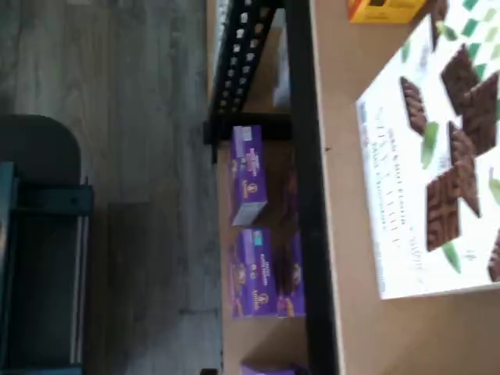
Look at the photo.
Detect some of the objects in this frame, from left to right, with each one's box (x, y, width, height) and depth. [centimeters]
1. dark teal cart: [0, 116, 93, 259]; 64.9 cm
2. black metal shelf: [204, 0, 136, 375]; 65.4 cm
3. purple box: [229, 126, 38, 100]; 79.4 cm
4. purple box: [229, 229, 48, 89]; 75.3 cm
5. purple box: [277, 232, 28, 85]; 83.7 cm
6. white chocolate box: [356, 0, 144, 299]; 27.8 cm

